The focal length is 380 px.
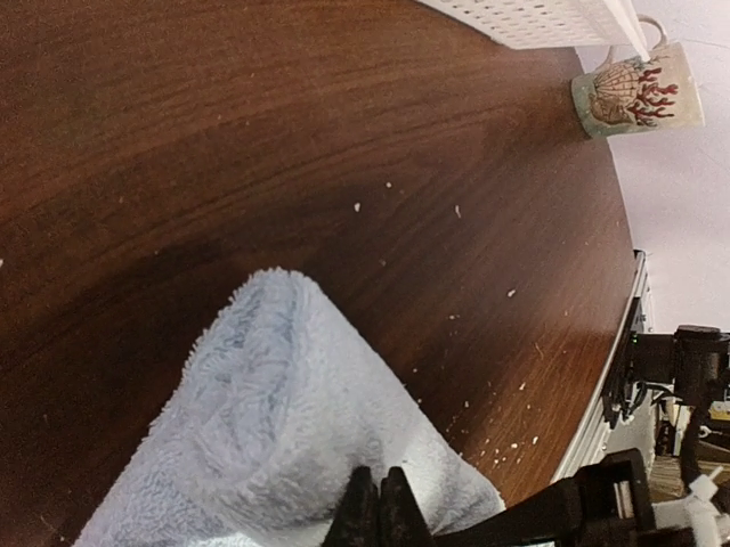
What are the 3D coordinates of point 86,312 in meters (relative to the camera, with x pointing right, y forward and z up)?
(-0.083, 0.089, -0.008)

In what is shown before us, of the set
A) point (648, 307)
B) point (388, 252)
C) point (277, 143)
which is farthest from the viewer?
point (648, 307)

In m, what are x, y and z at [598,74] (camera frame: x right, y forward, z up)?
(0.240, 0.321, 0.225)

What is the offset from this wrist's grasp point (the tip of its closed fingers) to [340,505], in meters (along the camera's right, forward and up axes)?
(-0.008, -0.020, 0.006)

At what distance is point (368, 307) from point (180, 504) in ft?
0.337

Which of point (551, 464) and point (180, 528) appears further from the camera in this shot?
point (551, 464)

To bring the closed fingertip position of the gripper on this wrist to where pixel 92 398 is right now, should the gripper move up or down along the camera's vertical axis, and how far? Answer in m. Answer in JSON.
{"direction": "up", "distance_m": 0.020}

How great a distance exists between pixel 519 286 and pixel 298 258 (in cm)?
15.9

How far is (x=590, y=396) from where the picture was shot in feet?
1.105

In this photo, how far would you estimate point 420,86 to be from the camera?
18.3cm

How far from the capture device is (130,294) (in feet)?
0.321

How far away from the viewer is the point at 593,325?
1.120 ft

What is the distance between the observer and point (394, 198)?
0.168 meters

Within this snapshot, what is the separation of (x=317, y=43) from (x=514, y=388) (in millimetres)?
225

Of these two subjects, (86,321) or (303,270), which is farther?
(303,270)

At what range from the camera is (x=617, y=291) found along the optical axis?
0.411m

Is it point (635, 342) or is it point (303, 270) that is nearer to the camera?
point (303, 270)

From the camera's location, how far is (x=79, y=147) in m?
0.086

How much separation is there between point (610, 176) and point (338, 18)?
0.425 m

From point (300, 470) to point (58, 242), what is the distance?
0.300ft

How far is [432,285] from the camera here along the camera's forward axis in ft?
0.596

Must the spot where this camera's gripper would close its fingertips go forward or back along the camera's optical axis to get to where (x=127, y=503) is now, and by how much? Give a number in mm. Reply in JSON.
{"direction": "back", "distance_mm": 18}

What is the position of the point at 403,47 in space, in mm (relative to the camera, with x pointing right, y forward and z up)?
(15, 177, 126)

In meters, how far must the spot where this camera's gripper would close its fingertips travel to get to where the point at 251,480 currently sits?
0.034

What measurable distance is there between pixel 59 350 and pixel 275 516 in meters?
0.075

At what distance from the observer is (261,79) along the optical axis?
12.6 cm

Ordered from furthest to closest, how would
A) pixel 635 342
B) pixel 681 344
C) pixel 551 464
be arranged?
pixel 635 342, pixel 681 344, pixel 551 464
